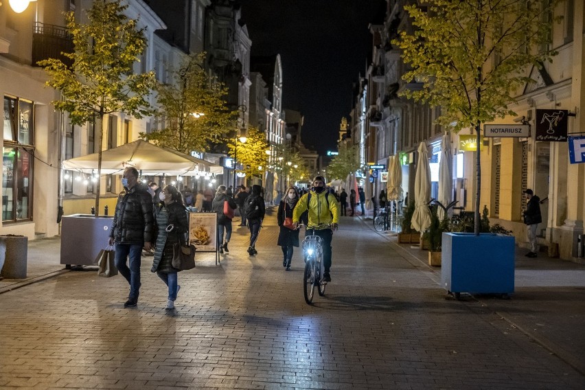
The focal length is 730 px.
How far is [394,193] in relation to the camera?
89.8 feet

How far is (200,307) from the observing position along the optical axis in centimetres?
1041

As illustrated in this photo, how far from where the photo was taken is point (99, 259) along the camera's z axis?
11594mm

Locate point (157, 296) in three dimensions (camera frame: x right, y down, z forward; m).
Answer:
(-2.12, 1.60, 11.52)

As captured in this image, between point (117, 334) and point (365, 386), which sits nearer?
point (365, 386)

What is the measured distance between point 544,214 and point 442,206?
419 centimetres

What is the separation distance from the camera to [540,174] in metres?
20.8

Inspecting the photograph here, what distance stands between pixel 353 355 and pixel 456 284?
4532mm

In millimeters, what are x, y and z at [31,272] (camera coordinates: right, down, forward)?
(-4920, 1471, 13805)

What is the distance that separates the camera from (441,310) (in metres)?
10.7

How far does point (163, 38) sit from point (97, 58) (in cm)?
2583

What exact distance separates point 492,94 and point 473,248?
10.6ft

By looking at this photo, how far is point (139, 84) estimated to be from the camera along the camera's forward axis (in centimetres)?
1798

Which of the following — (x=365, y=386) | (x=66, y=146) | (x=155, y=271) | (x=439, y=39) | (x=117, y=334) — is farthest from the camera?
(x=66, y=146)

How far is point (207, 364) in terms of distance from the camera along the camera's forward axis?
7086mm

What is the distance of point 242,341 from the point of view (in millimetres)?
8203

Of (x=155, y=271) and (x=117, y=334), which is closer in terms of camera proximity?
(x=117, y=334)

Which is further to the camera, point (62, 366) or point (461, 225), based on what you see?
point (461, 225)

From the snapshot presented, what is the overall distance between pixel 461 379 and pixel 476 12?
27.0ft

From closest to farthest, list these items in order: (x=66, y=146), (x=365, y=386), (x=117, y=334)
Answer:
(x=365, y=386)
(x=117, y=334)
(x=66, y=146)

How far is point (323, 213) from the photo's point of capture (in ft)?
38.6

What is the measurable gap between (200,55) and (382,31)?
37133 mm

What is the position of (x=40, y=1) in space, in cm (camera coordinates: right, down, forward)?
(-744, -570, 2156)
